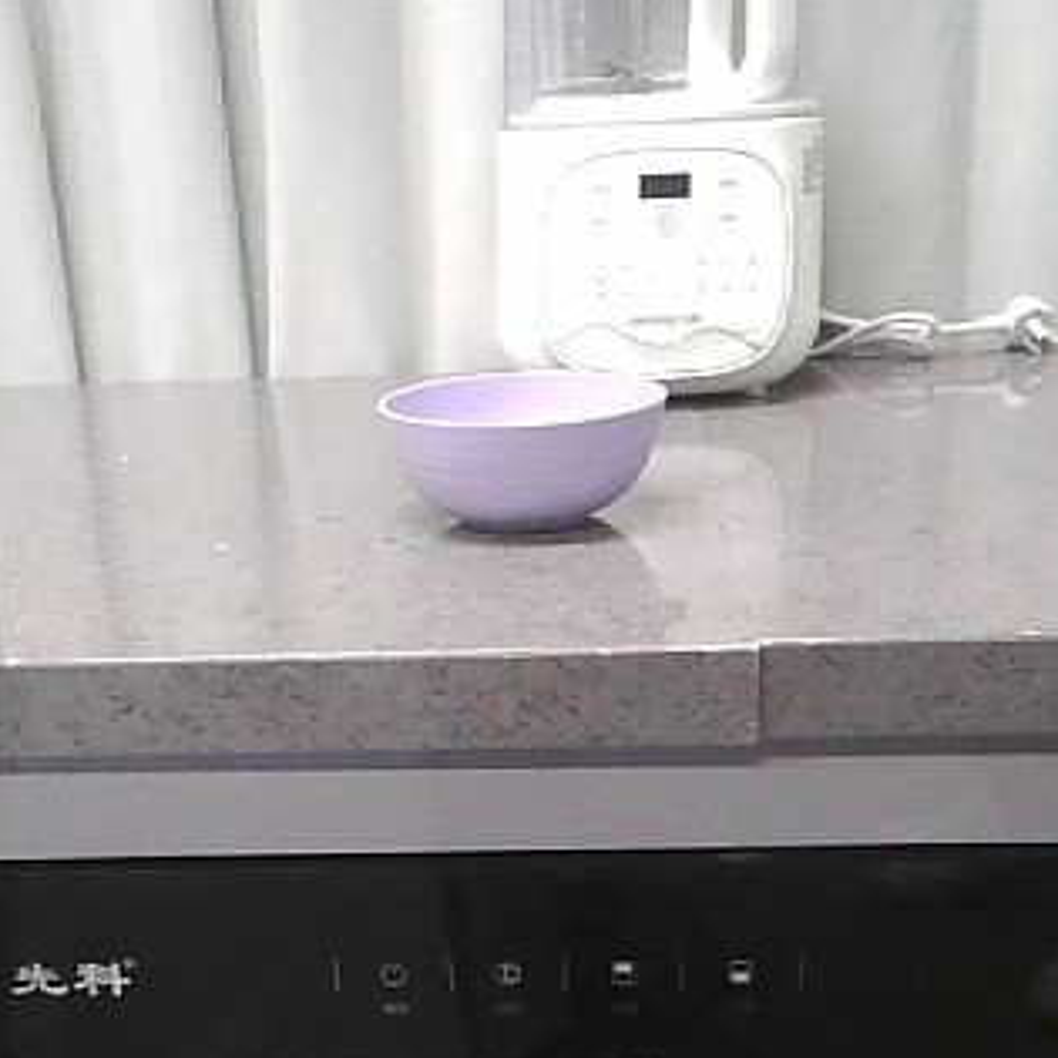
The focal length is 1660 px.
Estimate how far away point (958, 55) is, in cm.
114.0
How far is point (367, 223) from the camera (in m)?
1.20
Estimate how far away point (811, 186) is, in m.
1.01
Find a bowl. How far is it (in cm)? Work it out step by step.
Pixel: (522, 451)
Endpoints: (394, 451), (649, 451)
Size in pixels = 649 - 394 = 255 px
True size ~ 11.6 cm
Distance from the camera = focal length * true size / size in pixels = 1660 * 11.6 / 255 = 75.5 cm
